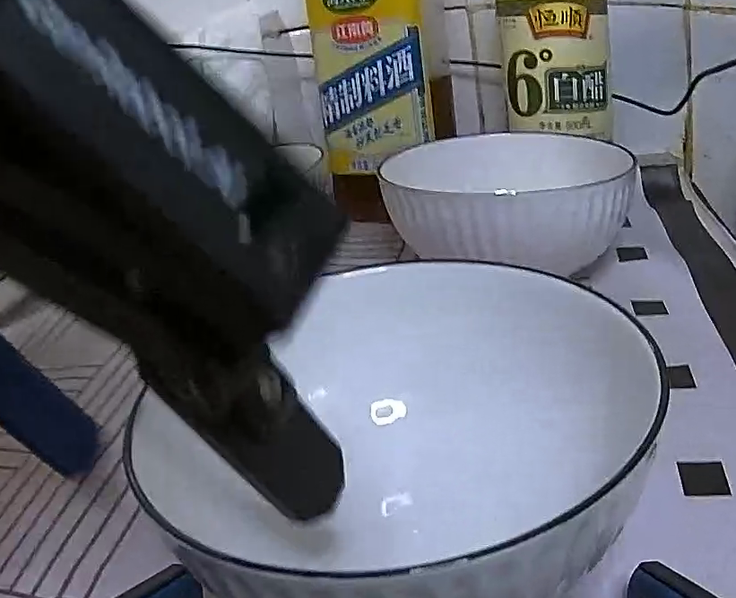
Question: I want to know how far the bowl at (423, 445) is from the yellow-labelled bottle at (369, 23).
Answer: 10.5 inches

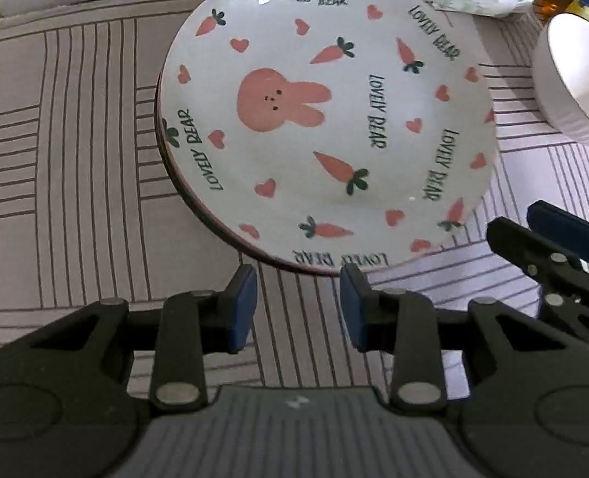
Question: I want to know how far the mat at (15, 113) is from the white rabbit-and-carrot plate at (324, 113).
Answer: 8.3 inches

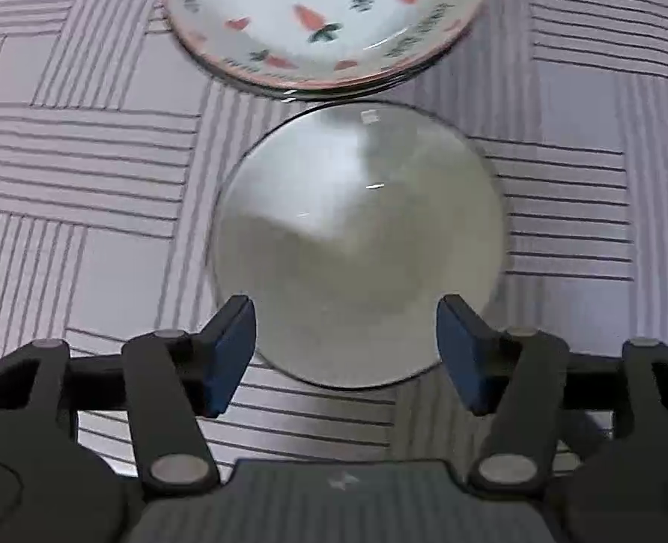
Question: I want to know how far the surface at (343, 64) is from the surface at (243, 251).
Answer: 4.8 inches

